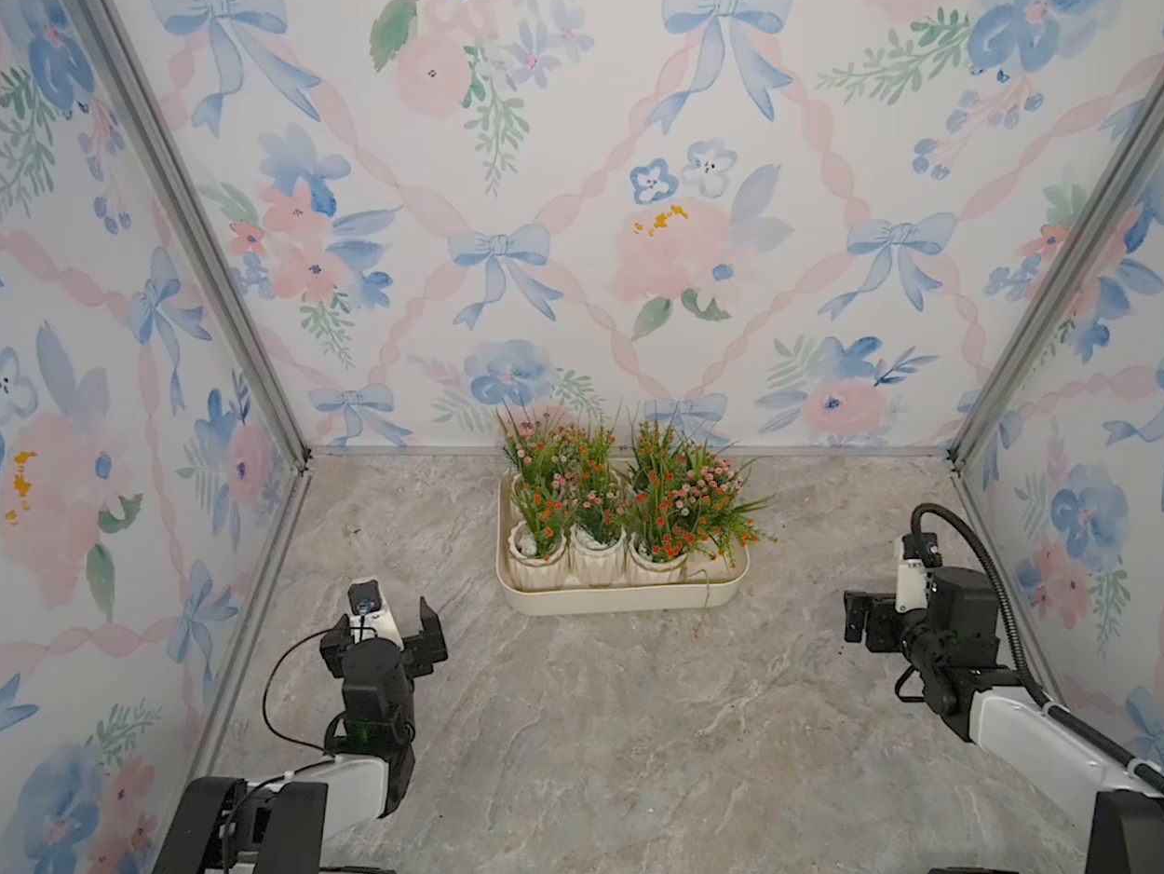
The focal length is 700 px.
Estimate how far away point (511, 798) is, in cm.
86.2
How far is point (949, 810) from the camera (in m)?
0.856
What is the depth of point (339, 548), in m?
1.107
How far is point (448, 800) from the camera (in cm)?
85.8
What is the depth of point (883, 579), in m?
1.071
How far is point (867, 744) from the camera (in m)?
0.907
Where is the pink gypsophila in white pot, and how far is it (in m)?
(536, 449), 1.001 m
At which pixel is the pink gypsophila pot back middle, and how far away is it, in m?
(600, 536), 1.031 m
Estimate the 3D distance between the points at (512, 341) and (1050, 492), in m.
0.852
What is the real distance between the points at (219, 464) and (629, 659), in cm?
66.9
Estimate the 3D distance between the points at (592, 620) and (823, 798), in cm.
38.4
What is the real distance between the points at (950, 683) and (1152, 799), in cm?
21.7
